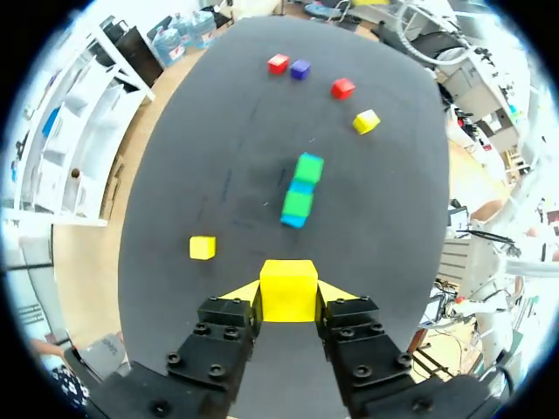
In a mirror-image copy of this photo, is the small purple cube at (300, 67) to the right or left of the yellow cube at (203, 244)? left
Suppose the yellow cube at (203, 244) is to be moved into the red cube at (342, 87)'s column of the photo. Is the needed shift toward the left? no
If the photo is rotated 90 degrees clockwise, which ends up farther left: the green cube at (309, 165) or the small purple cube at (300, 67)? the green cube
